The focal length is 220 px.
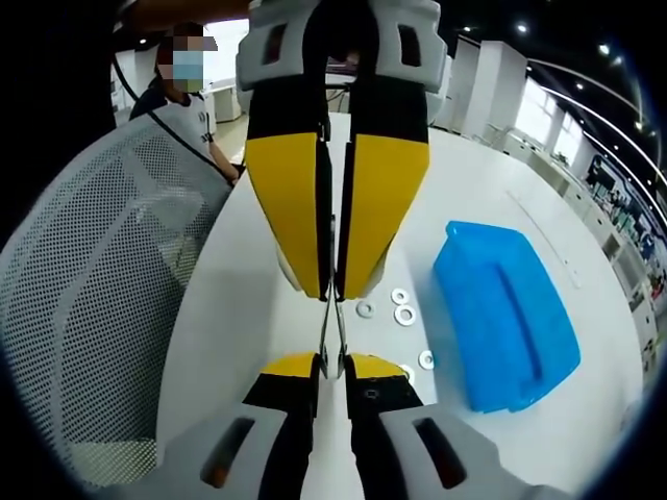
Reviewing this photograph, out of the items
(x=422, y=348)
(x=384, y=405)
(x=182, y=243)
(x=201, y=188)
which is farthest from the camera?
(x=201, y=188)

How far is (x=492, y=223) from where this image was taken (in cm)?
28.9

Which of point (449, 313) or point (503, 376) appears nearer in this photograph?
point (503, 376)

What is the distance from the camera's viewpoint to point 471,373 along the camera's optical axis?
12.6 cm

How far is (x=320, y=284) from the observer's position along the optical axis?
2.43 inches

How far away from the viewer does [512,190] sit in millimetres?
418

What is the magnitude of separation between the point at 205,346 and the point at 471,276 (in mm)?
208

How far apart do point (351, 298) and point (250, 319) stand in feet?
0.411

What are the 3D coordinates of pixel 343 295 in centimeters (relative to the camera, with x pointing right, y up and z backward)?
(0.2, -1.2, -6.2)

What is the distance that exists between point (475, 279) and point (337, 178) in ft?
0.797

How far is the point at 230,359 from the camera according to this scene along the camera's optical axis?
13.3 cm

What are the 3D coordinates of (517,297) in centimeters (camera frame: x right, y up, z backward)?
(20.5, -4.8, -18.3)

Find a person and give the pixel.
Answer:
[188, 94]

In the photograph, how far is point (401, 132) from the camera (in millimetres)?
49

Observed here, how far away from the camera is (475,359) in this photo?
0.125m

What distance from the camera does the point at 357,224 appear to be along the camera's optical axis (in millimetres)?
56

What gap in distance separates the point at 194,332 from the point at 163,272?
0.086 meters

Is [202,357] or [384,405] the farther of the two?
[202,357]
